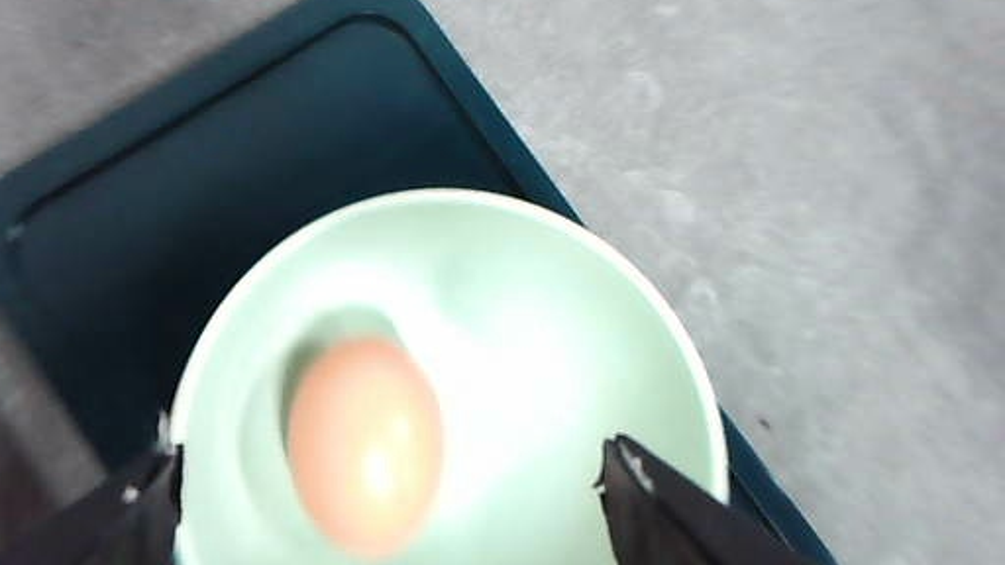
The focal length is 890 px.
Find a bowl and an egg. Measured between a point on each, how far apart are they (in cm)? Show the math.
Bowl: at (544, 342), depth ≈ 26.3 cm
Egg: at (366, 420), depth ≈ 25.1 cm
Gap across the image ≈ 5.6 cm
Depth gap = 26.3 - 25.1 = 1.2 cm
Total distance = sqrt(gap across the image^2 + depth gap^2) = sqrt(5.6^2 + 1.2^2) = 5.7 cm
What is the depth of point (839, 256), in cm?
30.7
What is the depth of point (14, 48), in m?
0.292
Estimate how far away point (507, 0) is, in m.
0.314
